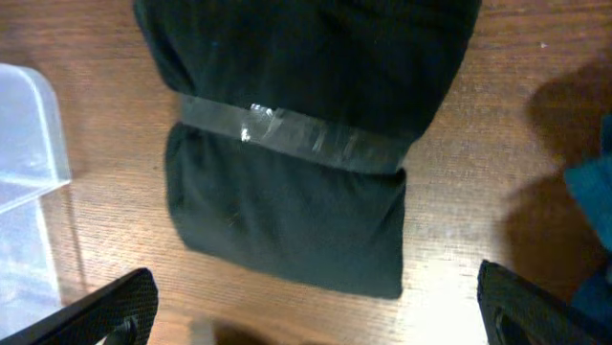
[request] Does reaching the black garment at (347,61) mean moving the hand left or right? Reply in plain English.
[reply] It's right for the black garment.
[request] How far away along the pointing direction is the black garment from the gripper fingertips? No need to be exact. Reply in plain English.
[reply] The black garment: 4 centimeters.
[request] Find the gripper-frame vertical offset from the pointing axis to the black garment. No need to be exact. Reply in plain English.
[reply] Moving 6 centimeters up aligns it.
